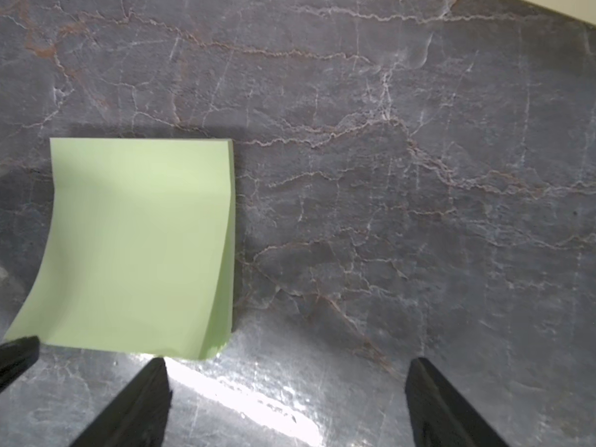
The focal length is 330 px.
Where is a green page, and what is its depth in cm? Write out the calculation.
Position in the image: (135, 282)
Edges: (49, 233), (233, 251)
Span in the image = √((233 − 49)² + (251 − 233)²) = 185 px
Physical span ≈ 8.3 cm
Depth = focal length × physical span / span in the image = 330 × 8.3 / 185 = 14.8 cm
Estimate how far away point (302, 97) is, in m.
0.14
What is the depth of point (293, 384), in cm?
13.5
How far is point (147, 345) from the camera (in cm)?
12.9
